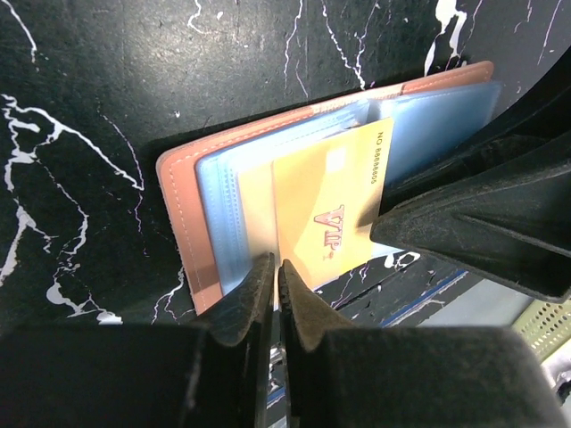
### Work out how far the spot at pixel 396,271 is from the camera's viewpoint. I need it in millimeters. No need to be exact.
Somewhere near 256 mm.

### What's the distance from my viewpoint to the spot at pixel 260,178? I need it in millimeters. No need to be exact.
Its depth is about 121 mm.

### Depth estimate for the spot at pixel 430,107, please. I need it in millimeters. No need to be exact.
It's roughly 145 mm from the lens.

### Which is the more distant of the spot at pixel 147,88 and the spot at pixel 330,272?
Looks like the spot at pixel 330,272.

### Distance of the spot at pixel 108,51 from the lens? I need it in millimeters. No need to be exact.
Looks like 85 mm.

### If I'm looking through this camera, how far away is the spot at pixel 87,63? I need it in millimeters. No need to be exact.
84 mm from the camera.

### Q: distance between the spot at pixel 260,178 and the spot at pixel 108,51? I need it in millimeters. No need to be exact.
They're about 58 mm apart.

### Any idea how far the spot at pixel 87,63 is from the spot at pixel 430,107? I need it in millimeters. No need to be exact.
Estimated: 126 mm.

